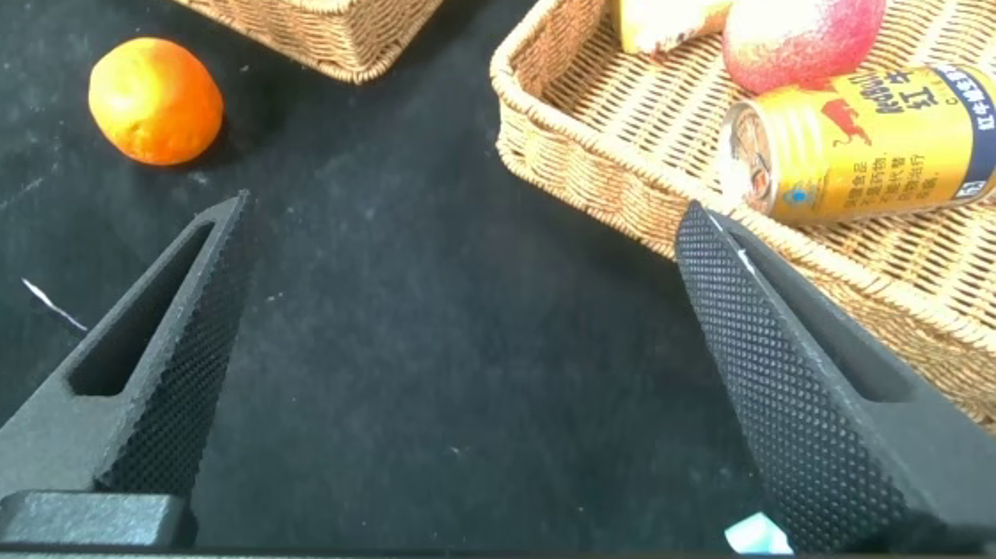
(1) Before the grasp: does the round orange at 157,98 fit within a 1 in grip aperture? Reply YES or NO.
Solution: NO.
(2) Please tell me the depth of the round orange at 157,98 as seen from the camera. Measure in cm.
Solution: 32.5 cm.
